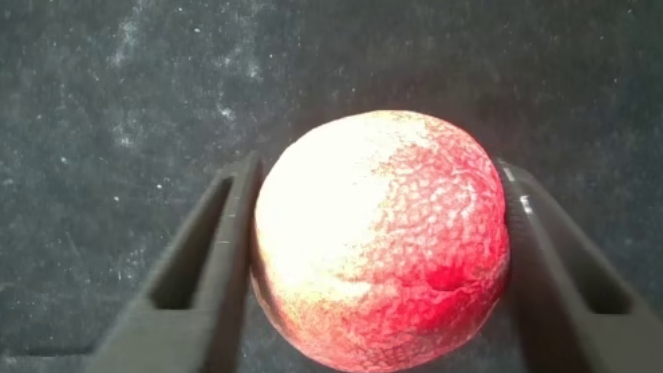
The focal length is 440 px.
Operator: Find out if the spot at pixel [281, 185] is farther than 0.08 meters from the camera
Robot: Yep.
Operator: Find out if the spot at pixel [356, 57] is farther than 0.094 meters from the camera
Robot: Yep.
Operator: Find out if the spot at pixel [514, 142] is farther than 0.3 meters from the camera
Robot: Nope.
Operator: Find out if the spot at pixel [335, 239] is farther than 0.2 meters from the camera
Robot: Nope.
Operator: Find out if the spot at pixel [3, 2] is farther than 0.08 meters from the camera
Robot: Yep.
Operator: Find out if the spot at pixel [335, 158] is farther than 0.19 meters from the camera
Robot: Nope.
Operator: What's the camera's distance to the spot at pixel [148, 113]?
Robot: 0.153 meters.
Operator: Estimate the true distance between the spot at pixel [335, 158] and the spot at pixel [356, 57].
Robot: 0.062 meters.
